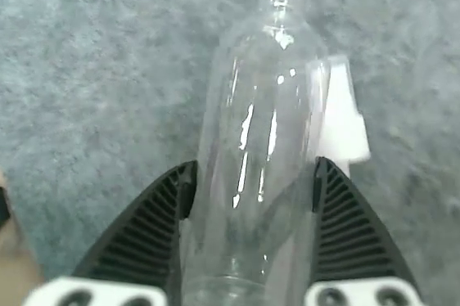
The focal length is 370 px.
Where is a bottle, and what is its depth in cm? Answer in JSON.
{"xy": [248, 206], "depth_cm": 14.1}
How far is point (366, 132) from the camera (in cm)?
16.9
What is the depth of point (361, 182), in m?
0.166
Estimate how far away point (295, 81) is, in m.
0.149
